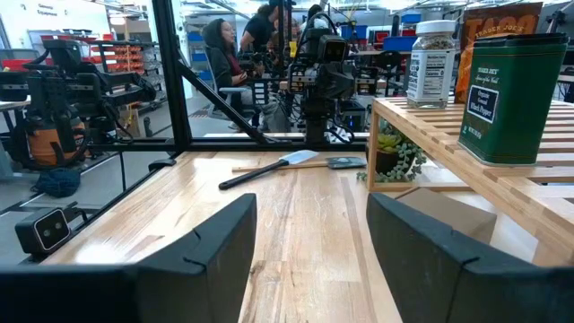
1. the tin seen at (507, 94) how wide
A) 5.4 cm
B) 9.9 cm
A
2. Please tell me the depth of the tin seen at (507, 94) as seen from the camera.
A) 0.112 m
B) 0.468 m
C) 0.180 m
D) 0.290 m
C
